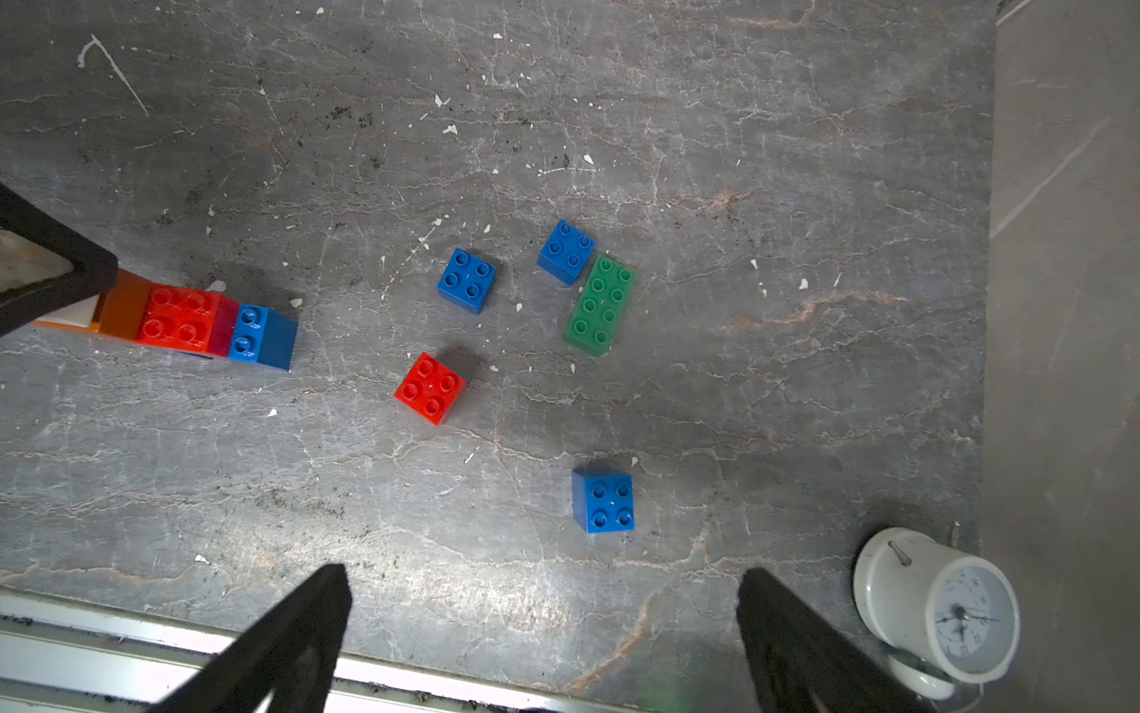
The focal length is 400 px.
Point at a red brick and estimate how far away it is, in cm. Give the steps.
Pixel: (429, 388)
Opposite edges: (408, 373), (451, 404)
Span in pixels = √((451 - 408)² + (404 - 373)²) = 53 px
Actual span ≈ 3.2 cm
Depth = focal length · actual span / span in pixels = 400 · 3.2 / 53 = 24.2 cm
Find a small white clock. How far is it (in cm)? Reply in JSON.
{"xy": [938, 611], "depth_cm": 26.6}
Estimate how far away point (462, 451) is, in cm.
28.3
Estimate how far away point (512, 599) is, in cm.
27.4
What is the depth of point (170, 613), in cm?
24.5
